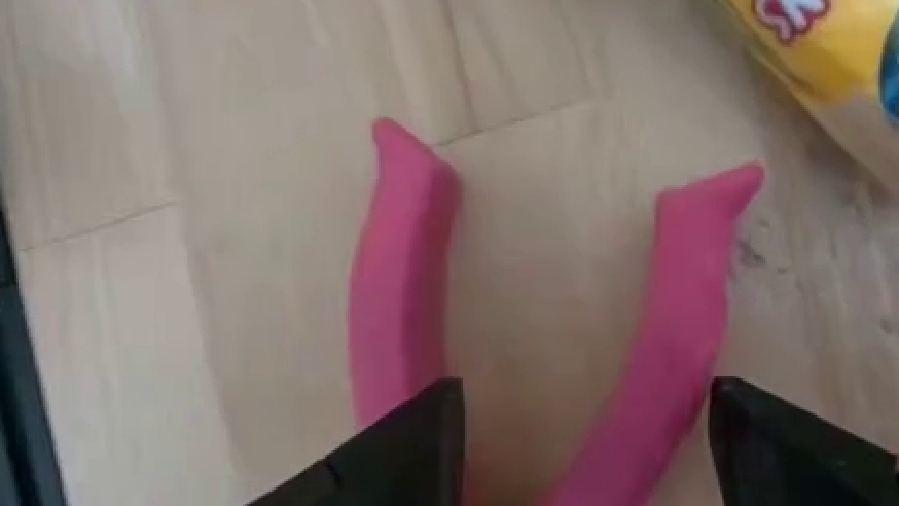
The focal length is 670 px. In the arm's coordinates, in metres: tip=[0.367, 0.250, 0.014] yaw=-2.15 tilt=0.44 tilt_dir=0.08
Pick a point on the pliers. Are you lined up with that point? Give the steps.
Pliers: at (642, 395)
Going straight down, the gripper lands at: (599, 396)
Offset right in the image ≈ 0.009 m
Offset up in the image ≈ 0.002 m
Image right, in the arm's axes = (cos(yaw), sin(yaw)) = (cos(-2.15), sin(-2.15)) = (-0.547, -0.837)
Image up, in the arm's axes = (-sin(yaw), cos(yaw)) = (0.837, -0.547)
Move = offset right × image right + offset up × image up = 0.009 × (-0.547, -0.837) + 0.002 × (0.837, -0.547) = (-0.003, -0.009) m
Goal = tip + move = (0.367, 0.250) + (-0.003, -0.009) = (0.364, 0.241) m
Distance to move = √((-0.003)² + (-0.009)²) = 0.009 m
Lined up (within 0.02 m)? 0.009 < 0.02, so yes
